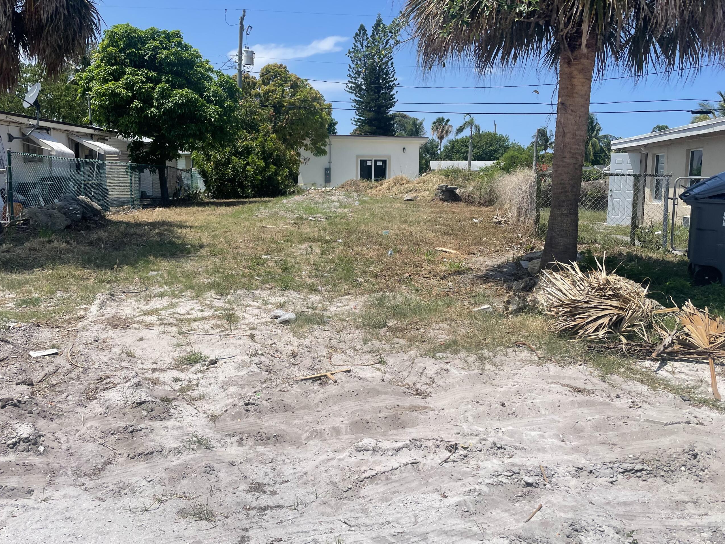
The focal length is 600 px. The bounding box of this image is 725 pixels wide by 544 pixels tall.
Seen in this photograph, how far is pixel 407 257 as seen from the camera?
1085cm

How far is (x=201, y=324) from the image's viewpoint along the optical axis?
6.40 meters

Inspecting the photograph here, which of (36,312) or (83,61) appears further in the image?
(83,61)

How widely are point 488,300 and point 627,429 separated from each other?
3.60m

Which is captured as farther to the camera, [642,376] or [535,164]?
[535,164]

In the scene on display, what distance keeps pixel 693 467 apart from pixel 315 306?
4.52 metres

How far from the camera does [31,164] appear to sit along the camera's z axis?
50.3 ft

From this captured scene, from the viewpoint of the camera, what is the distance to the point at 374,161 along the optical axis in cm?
3771

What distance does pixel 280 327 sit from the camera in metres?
6.38

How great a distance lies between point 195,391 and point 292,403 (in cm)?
82

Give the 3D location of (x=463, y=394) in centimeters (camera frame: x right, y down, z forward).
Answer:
(80, 97, 476)

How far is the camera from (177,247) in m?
11.3

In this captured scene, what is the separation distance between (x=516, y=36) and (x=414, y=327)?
4504 mm

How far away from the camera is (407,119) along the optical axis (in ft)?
224

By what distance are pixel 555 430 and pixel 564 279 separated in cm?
265

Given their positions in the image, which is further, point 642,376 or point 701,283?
point 701,283

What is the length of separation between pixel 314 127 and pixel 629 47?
2680 centimetres

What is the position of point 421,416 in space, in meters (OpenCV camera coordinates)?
(0.43, 1.06, 4.38)

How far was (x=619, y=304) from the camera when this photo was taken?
583cm

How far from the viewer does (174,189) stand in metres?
25.9

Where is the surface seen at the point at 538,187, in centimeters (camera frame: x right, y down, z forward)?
(389, -187, 1335)

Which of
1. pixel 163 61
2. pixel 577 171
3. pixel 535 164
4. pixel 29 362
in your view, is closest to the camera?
pixel 29 362

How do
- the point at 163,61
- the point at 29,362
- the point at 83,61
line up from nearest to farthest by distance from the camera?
the point at 29,362 → the point at 83,61 → the point at 163,61
